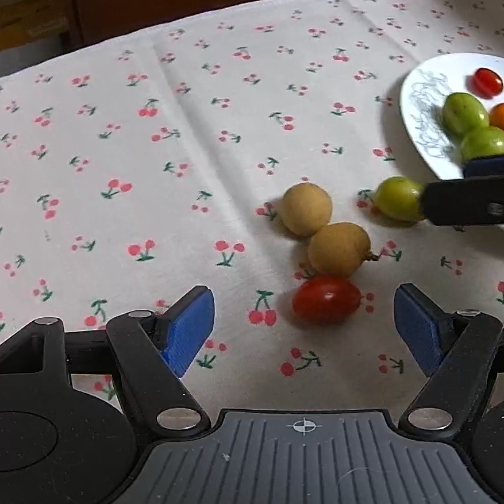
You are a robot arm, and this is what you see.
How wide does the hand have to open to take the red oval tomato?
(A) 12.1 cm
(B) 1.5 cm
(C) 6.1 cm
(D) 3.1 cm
(D)

